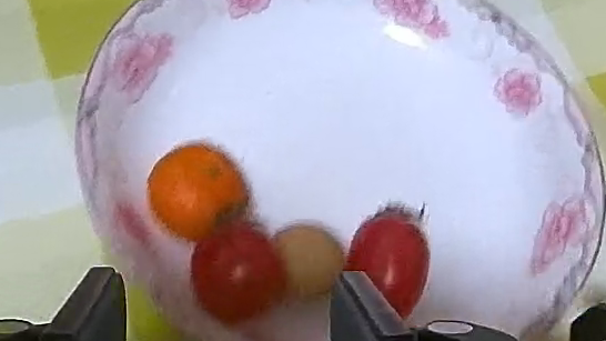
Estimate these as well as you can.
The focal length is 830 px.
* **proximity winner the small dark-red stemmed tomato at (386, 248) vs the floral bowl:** The small dark-red stemmed tomato
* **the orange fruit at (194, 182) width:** 3 centimetres
